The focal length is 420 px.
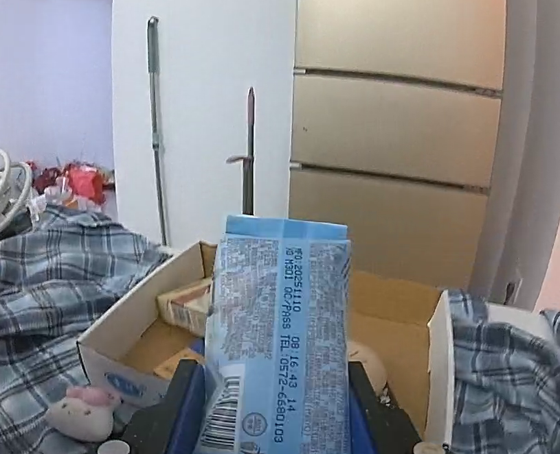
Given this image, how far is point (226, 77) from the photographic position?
157.2cm

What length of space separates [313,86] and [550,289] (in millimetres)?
902

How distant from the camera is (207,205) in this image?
5.827ft

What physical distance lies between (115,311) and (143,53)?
5.304 feet

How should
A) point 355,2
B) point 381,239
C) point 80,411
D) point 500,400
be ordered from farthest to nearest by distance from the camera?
point 381,239
point 355,2
point 500,400
point 80,411

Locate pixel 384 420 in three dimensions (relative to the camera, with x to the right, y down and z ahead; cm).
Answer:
(2.4, 4.2, 8.4)

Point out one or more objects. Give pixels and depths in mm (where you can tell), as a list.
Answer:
- fridge (398, 46): 923 mm
- open cardboard box (439, 354)
- blue tissue pack (277, 341): 105 mm

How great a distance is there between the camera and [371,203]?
1063 millimetres

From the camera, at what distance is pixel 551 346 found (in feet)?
0.849

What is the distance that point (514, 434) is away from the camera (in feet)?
0.781

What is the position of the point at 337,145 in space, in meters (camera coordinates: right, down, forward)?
(0.143, -0.207, 1.044)

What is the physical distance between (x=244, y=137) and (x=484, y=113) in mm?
963

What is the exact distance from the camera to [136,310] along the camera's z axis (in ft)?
1.045

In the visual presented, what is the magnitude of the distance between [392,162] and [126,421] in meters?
0.912

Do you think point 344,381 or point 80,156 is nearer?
point 344,381

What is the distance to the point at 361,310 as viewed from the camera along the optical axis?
1.232 ft

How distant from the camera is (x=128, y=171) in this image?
1821 mm

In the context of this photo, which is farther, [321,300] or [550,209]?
[550,209]
